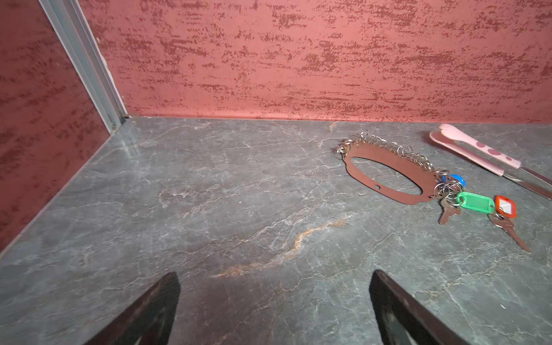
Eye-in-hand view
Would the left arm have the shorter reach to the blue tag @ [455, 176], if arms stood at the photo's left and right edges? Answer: No.
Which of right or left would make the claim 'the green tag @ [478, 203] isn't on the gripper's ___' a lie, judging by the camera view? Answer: Right.
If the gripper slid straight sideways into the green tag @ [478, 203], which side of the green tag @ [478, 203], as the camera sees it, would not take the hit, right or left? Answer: Right.
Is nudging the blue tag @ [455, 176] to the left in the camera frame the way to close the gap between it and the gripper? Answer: Yes.
